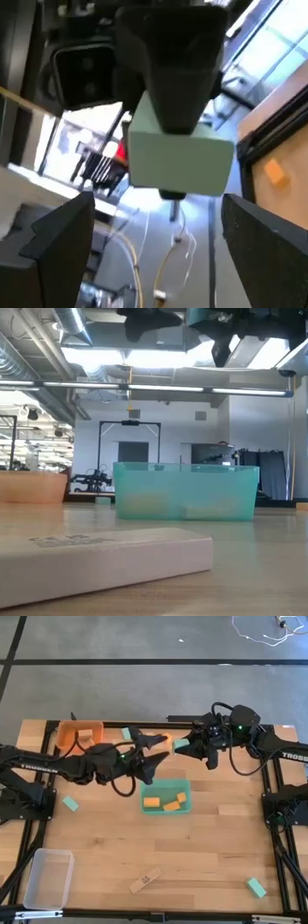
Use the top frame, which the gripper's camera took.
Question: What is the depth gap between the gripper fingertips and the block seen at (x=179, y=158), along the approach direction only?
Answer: 11 mm.

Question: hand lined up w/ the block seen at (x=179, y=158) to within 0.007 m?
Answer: No.

